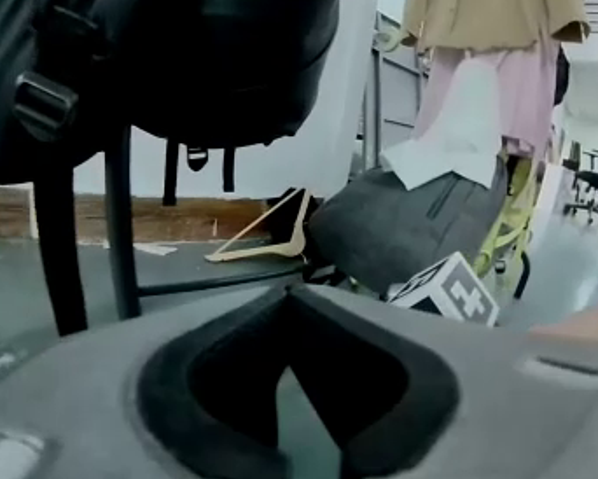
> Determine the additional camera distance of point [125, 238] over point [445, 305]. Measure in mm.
That's about 47 mm.
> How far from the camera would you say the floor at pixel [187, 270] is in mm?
Around 686 mm.
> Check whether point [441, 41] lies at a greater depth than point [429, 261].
yes
